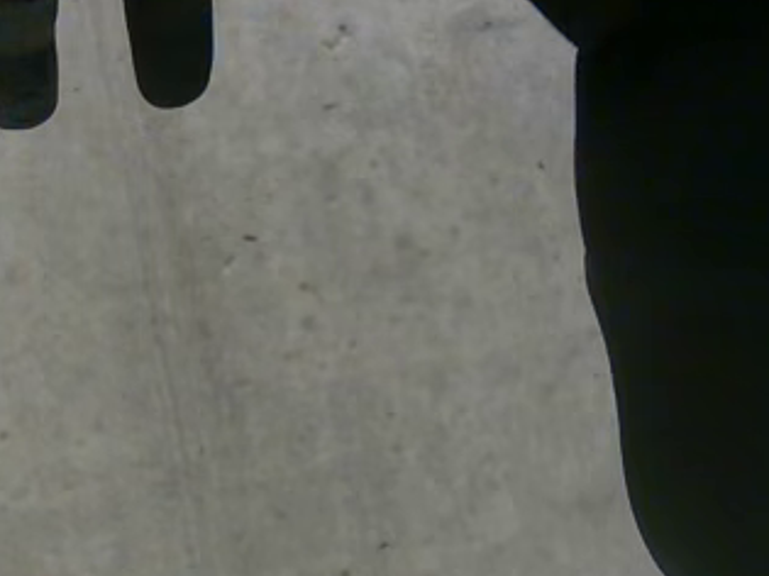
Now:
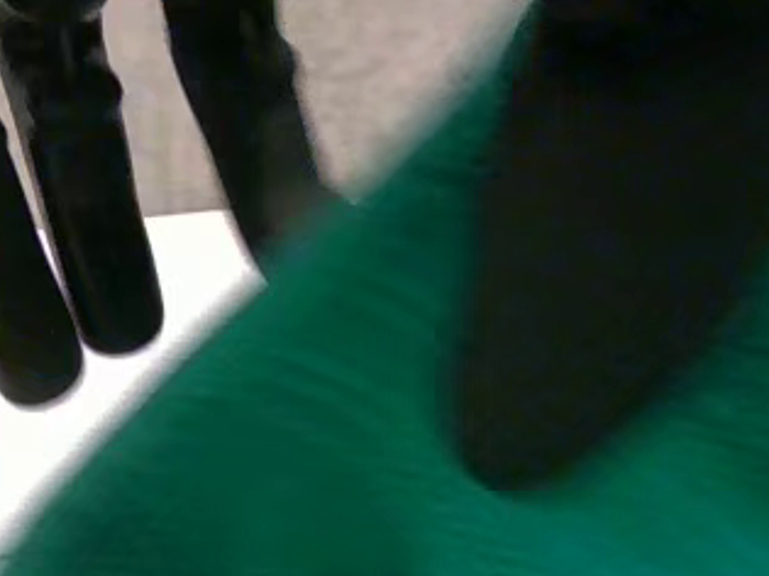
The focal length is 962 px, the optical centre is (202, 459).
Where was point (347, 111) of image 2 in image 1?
out of view
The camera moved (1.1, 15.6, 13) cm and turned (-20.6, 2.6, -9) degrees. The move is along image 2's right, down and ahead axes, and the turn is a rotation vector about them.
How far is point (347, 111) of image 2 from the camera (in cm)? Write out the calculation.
Same point in image 1: out of view, so can't triangulate
Depth ≈ 67.0 cm
